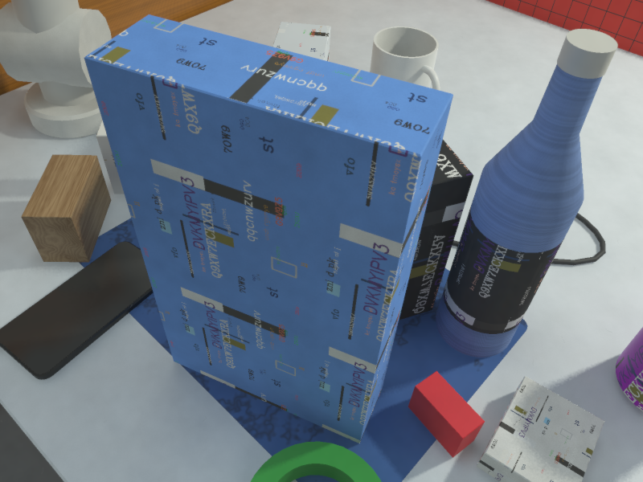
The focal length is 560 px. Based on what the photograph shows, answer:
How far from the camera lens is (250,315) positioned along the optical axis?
40.0 centimetres

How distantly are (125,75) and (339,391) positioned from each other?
0.27m

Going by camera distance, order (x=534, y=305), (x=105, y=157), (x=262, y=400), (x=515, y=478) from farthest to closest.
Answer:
(x=105, y=157) > (x=534, y=305) > (x=262, y=400) > (x=515, y=478)

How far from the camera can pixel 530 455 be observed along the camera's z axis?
1.442 feet

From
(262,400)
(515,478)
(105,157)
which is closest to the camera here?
(515,478)

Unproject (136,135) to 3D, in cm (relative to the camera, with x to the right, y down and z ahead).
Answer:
(-10.6, -6.0, 31.8)

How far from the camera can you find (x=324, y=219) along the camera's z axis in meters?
0.30

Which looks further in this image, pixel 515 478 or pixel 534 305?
pixel 534 305

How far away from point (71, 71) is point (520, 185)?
550mm

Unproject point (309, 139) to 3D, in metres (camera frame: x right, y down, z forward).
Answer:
(-0.006, -0.049, 0.266)

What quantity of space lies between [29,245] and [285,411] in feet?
1.13

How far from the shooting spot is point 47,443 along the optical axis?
1.507ft

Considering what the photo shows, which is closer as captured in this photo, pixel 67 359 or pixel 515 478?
pixel 515 478

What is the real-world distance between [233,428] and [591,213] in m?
0.49

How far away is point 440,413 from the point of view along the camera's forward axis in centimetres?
45.0

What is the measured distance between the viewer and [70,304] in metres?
0.55

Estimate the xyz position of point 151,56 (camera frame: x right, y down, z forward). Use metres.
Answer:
(-0.090, -0.098, 0.294)

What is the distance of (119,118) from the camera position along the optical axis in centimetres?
31.4

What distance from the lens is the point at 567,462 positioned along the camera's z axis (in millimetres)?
437

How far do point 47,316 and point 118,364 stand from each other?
89 mm

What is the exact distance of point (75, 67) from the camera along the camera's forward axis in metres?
0.67

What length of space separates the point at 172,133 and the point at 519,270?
0.931 ft
